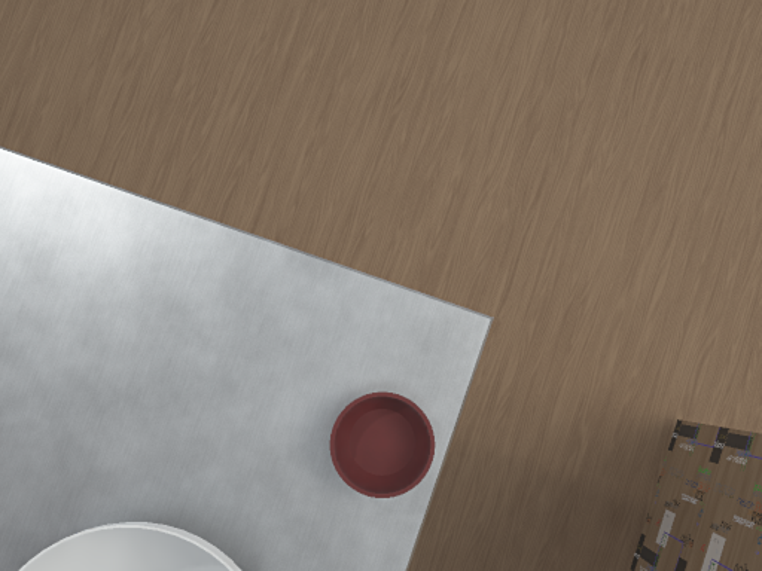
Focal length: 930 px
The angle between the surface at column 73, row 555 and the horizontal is 57 deg.
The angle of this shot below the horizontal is 85 deg.
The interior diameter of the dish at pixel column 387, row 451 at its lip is 0.066 meters.
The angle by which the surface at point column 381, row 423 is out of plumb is 90 deg.
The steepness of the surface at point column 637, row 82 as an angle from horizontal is 0 deg.
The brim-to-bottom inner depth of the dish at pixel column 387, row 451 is 0.024 meters.
